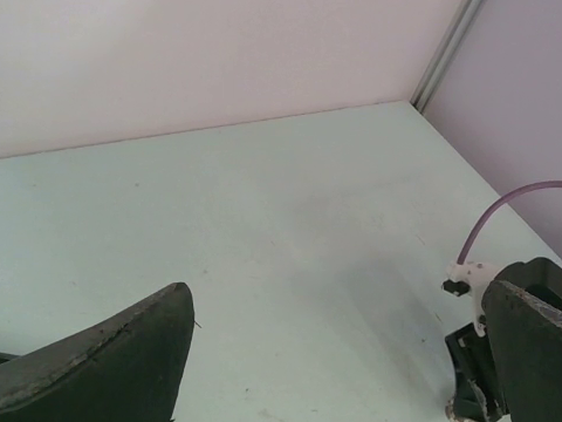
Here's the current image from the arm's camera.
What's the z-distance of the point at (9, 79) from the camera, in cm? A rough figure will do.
62 centimetres
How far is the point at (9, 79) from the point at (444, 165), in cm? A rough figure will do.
69 centimetres
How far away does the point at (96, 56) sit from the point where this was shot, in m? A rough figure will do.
0.65 metres
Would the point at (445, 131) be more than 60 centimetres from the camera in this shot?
yep
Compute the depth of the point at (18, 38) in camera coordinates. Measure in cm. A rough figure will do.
59 centimetres
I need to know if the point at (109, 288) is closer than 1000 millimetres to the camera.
yep
